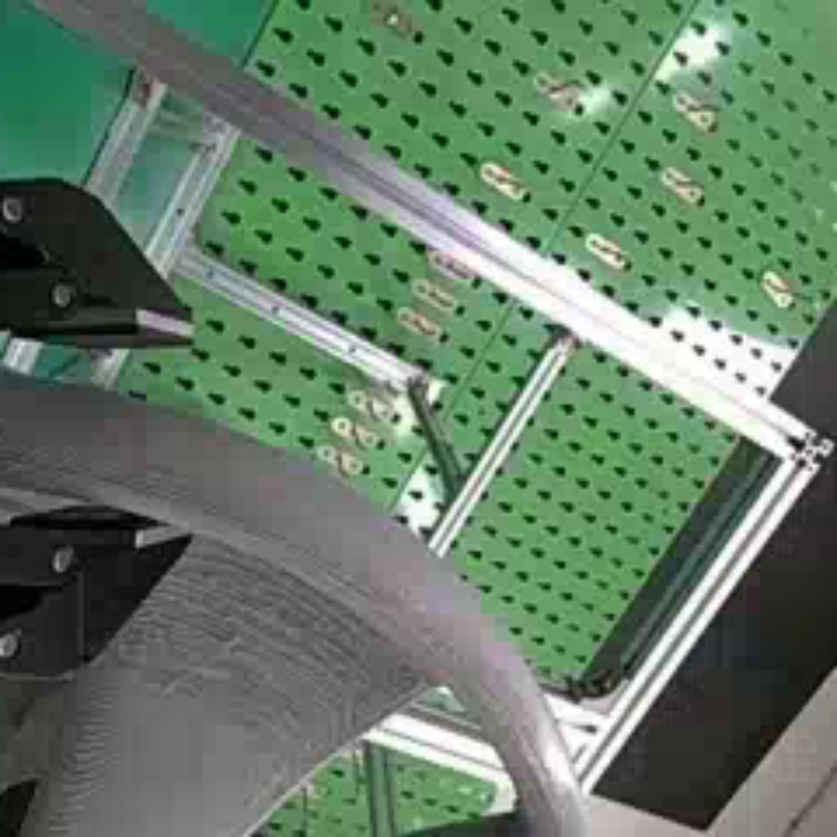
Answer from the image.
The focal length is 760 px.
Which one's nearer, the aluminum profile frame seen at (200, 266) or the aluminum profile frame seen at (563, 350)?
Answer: aluminum profile frame seen at (563, 350)
